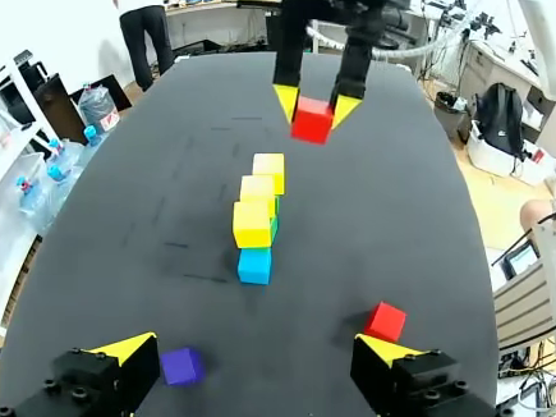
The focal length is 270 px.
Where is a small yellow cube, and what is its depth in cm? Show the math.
Position in the image: (257, 186)
Opposite edges: (239, 196), (275, 196)
Apparent size = 275 - 239 = 36 px
Actual size ~ 3.2 cm
Distance = focal length * actual size / apparent size = 270 * 3.2 / 36 = 24.0 cm
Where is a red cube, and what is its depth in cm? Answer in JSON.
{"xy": [385, 326], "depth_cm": 22.2}
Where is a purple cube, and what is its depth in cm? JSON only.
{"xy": [180, 362], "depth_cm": 22.4}
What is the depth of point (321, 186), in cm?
35.2
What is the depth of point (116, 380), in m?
0.069
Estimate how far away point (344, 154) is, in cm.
38.1
